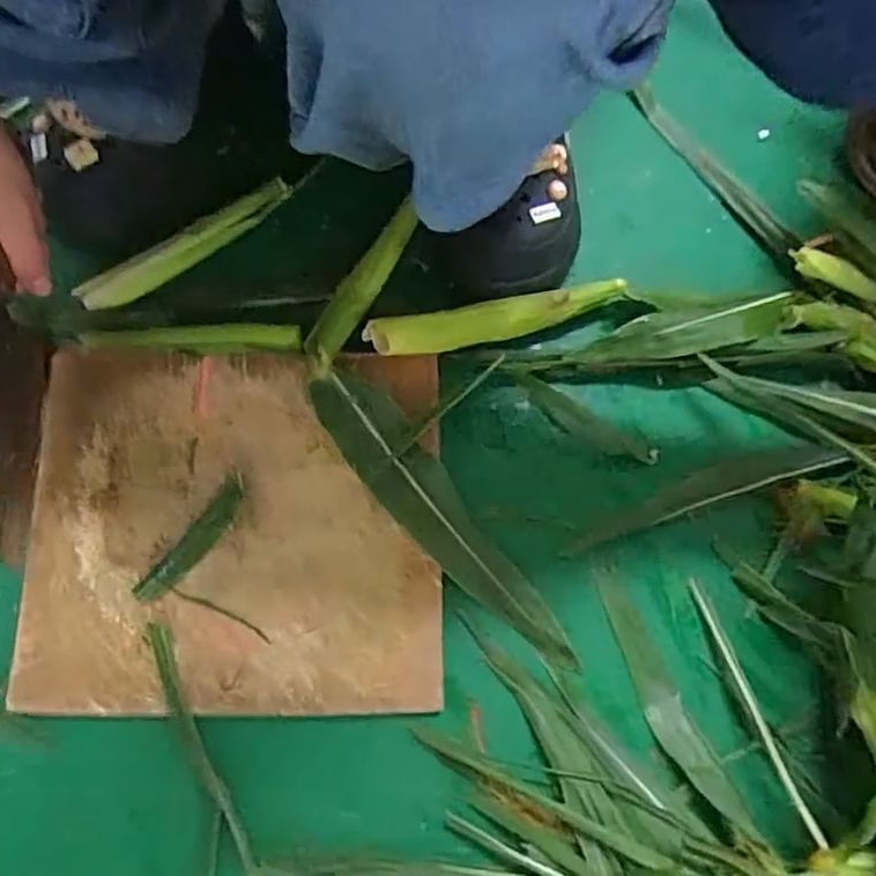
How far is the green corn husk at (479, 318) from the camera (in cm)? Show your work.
Edge pixels: (364, 339), (622, 296)
Physical size ≈ 20.2 cm
Size in the image = sqrt((622 - 364)^2 + (339 - 296)^2) = 262 px
Focal length ≈ 690 px
Distance from the camera = focal length * physical size / size in the image = 690 * 20.2 / 262 = 53.2 cm
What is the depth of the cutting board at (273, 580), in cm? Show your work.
Edge pixels: (21, 586), (443, 586)
Physical size ≈ 30.8 cm
Size in the image = 443 - 21 = 422 px
Distance from the camera = focal length * physical size / size in the image = 690 * 30.8 / 422 = 50.4 cm
